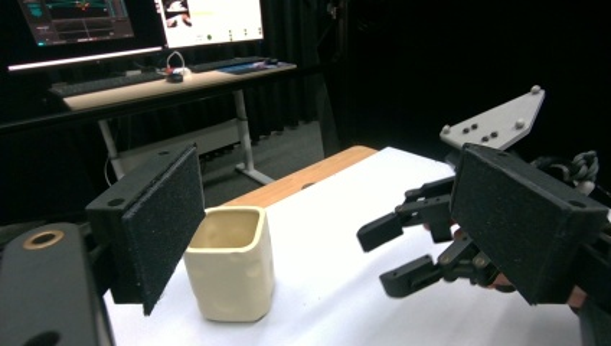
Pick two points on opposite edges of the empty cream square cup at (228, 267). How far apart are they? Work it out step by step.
Actual span ≈ 12.9 cm
Endpoints: (224, 206), (233, 322)
Span in the image = sqrt((233 - 224)^2 + (322 - 206)^2) = 116 px
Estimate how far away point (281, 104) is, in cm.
275.0
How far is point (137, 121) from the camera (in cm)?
184.8
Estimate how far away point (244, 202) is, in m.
0.618
